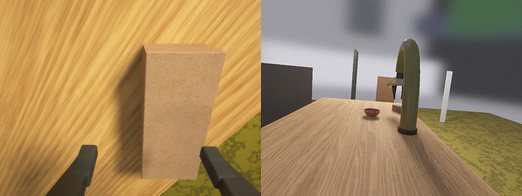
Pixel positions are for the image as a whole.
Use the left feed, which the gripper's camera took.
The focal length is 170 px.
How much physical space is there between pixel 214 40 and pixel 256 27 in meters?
0.036

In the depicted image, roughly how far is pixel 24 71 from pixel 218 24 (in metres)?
0.193

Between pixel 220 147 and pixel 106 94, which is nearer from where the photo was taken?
pixel 106 94

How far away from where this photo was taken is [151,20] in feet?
0.492

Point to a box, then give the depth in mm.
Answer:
(177, 107), 139 mm

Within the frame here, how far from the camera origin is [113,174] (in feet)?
0.769

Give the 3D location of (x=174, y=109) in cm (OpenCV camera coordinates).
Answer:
(3.7, 1.0, 14.0)

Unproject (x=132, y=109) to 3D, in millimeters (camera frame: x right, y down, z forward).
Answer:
(2, 14, 190)

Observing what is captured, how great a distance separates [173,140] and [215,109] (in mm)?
70

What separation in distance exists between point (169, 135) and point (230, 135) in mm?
99

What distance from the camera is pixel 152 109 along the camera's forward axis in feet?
0.458

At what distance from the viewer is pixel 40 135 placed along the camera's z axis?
8.18 inches

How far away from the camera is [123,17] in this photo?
0.490ft

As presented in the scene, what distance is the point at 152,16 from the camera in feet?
0.486

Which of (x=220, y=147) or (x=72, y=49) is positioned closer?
(x=72, y=49)

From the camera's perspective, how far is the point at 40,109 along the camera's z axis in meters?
0.192

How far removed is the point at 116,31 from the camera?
154mm

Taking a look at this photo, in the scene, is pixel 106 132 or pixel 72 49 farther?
pixel 106 132
